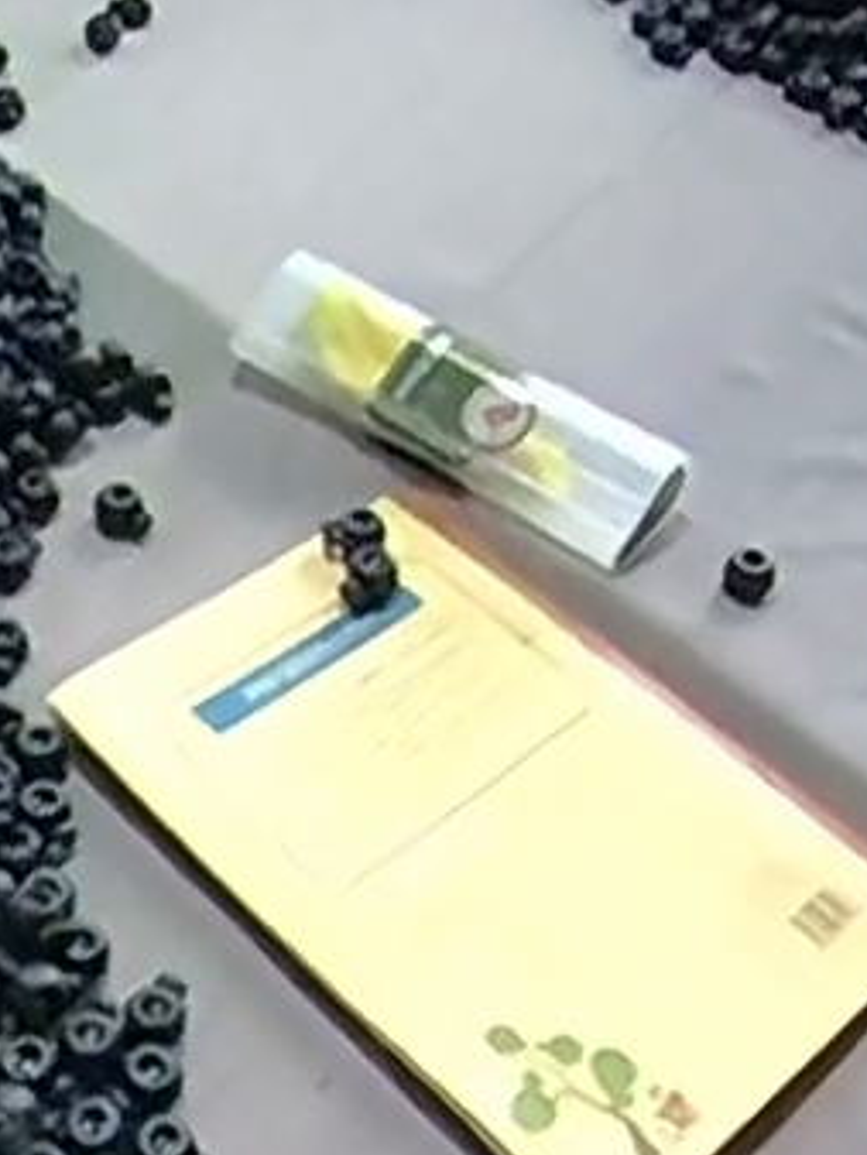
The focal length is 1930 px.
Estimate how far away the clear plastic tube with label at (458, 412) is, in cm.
60.9
